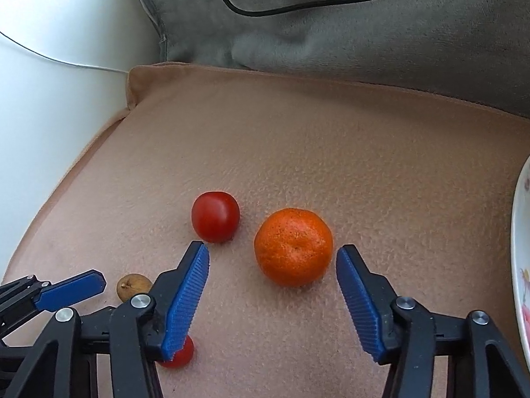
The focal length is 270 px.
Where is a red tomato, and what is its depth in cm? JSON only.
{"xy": [215, 210], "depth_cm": 16.3}
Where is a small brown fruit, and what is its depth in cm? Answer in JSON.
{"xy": [134, 284], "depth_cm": 15.1}
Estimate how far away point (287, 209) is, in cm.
13.9
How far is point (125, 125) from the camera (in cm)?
31.6
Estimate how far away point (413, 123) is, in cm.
17.6
